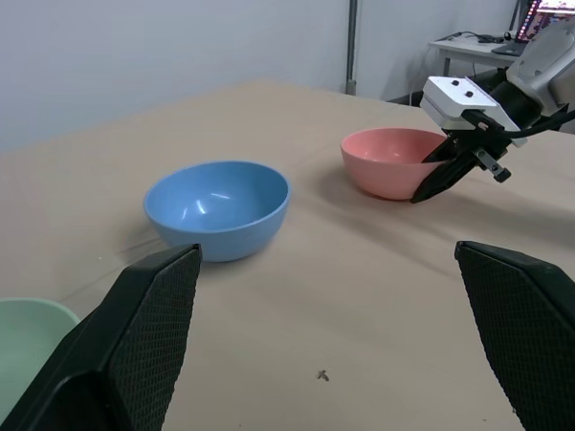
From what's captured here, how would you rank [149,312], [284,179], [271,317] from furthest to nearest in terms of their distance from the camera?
[284,179]
[271,317]
[149,312]

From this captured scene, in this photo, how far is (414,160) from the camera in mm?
473

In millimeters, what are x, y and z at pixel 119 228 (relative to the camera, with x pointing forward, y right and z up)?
(399, -176, -14)

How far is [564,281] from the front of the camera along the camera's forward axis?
0.224ft

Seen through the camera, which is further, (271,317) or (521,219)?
(521,219)

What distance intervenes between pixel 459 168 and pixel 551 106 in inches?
3.51

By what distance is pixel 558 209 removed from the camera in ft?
1.311

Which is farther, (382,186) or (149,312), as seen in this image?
(382,186)

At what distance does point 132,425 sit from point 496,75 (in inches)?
15.59

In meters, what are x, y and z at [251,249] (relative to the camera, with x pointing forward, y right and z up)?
(0.334, -0.032, -0.030)

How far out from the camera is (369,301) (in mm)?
291

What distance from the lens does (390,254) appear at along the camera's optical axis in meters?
0.340

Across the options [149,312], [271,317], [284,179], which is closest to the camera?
[149,312]

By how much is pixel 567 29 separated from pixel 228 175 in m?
0.329

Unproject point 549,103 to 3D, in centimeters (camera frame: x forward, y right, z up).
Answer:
(31.8, 22.4, 9.6)

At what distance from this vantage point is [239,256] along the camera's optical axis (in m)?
0.332

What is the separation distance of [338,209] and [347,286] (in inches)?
4.81

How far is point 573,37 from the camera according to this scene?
296 mm

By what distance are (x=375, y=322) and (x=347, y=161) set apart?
0.203m

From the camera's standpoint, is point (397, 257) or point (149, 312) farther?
point (397, 257)

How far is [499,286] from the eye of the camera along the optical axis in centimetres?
8.0

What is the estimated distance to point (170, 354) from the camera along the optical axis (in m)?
0.078

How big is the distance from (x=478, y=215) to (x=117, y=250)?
14.49 inches
